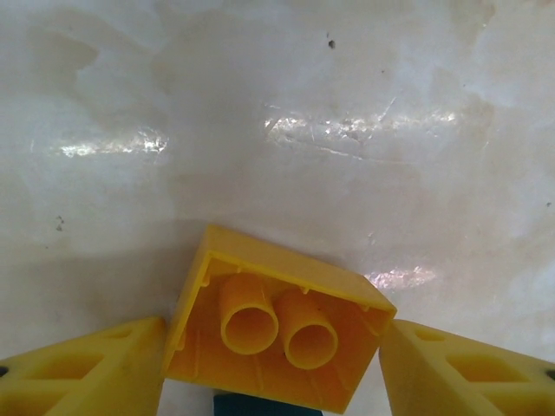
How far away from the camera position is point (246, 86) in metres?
0.09

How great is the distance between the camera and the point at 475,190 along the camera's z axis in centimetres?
10.4

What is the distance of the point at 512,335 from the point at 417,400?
2.98 inches

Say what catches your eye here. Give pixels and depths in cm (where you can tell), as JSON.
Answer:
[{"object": "yellow brick", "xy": [277, 334]}, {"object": "table", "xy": [286, 113], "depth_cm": 8.8}]

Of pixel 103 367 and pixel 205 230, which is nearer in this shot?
pixel 103 367

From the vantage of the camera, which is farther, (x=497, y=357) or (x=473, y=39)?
(x=473, y=39)

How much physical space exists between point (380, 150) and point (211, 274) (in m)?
0.06

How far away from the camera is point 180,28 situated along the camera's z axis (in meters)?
0.08

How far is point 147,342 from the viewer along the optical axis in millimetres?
80

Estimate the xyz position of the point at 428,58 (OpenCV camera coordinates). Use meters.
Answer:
(0.042, -0.041, 0.091)

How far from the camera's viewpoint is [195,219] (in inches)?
3.58

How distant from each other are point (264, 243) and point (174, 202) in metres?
0.03

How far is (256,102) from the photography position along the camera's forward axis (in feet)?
0.28

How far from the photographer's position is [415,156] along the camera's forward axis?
0.10 meters

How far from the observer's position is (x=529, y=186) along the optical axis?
10.7cm

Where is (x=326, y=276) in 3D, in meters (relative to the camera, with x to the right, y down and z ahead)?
(0.014, 0.017, 0.088)

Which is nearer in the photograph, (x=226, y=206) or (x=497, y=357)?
(x=497, y=357)

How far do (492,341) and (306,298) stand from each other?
80mm
